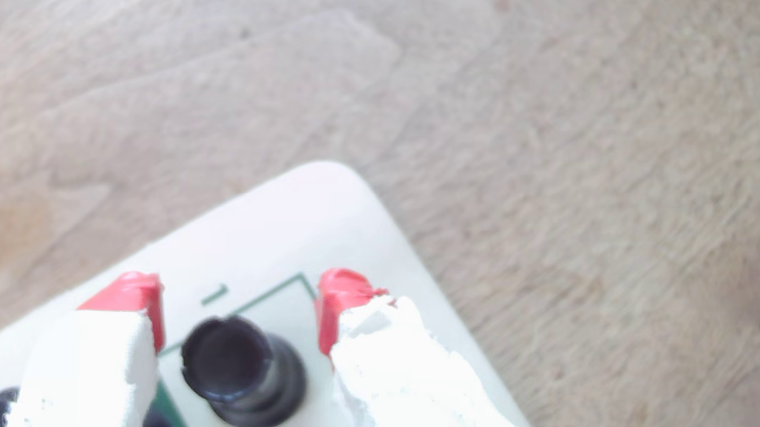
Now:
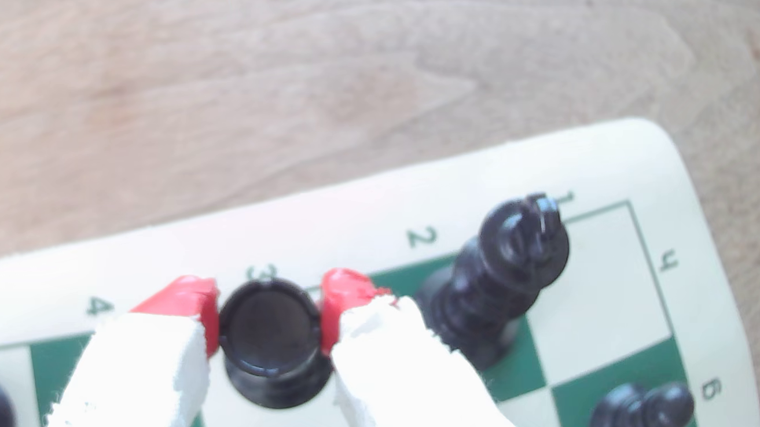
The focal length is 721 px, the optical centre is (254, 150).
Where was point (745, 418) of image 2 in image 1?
out of view
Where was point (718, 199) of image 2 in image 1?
[445, 227]
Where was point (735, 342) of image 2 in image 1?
[499, 401]
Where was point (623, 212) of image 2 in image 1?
[296, 289]
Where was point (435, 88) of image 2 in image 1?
[70, 205]
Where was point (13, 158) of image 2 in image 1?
out of view
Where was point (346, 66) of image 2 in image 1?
out of view
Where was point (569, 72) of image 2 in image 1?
[218, 133]
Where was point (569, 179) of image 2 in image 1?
[223, 266]
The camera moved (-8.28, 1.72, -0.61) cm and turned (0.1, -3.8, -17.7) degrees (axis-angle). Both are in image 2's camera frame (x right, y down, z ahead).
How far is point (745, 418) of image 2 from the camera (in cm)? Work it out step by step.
Match in image 1: out of view, so can't triangulate
Depth ≈ 12.4 cm
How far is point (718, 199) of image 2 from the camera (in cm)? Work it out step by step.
Match in image 1: (445, 227)
Lens distortion: too large to triangulate
Depth ≈ 15.6 cm
